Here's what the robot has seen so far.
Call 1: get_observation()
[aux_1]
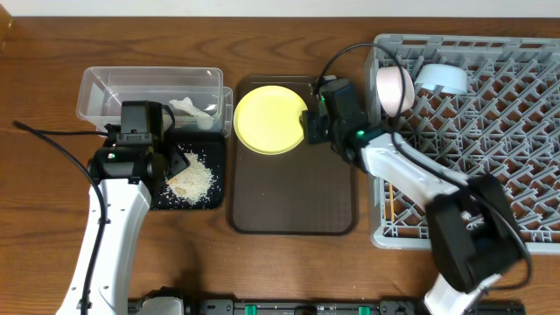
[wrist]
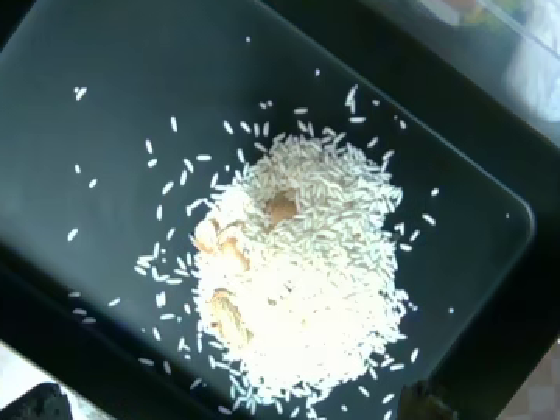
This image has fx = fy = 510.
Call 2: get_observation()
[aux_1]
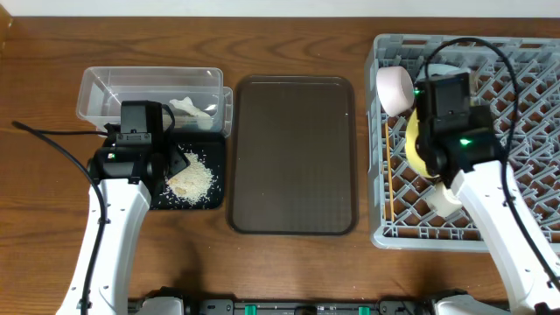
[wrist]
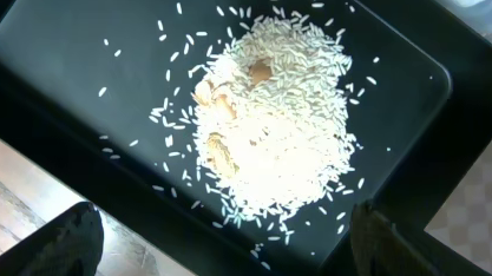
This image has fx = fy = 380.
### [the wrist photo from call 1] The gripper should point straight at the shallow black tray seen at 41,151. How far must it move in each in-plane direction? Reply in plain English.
Adjust 85 mm left and 4 mm up.

